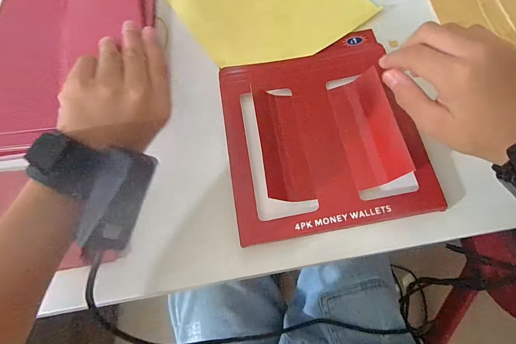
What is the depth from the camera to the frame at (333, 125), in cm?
31.0
